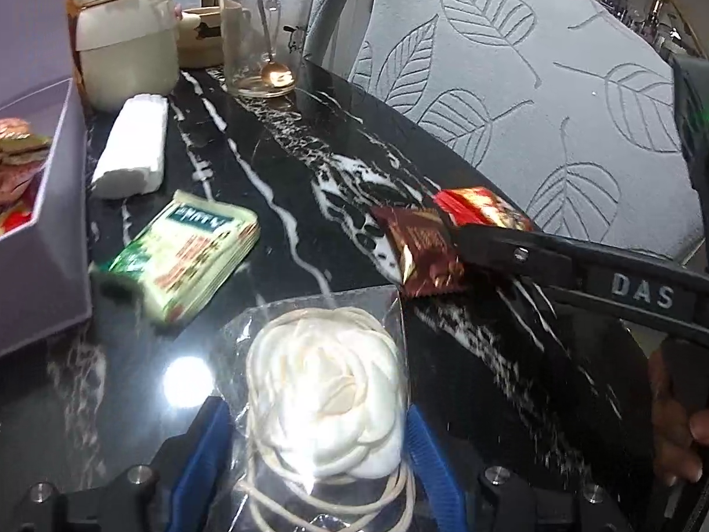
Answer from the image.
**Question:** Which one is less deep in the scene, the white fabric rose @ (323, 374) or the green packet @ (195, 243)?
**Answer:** The closer one is the white fabric rose.

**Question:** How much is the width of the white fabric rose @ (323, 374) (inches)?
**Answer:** Just about 2.1 inches.

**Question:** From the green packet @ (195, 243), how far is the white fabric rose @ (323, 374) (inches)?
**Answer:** Approximately 3.6 inches.

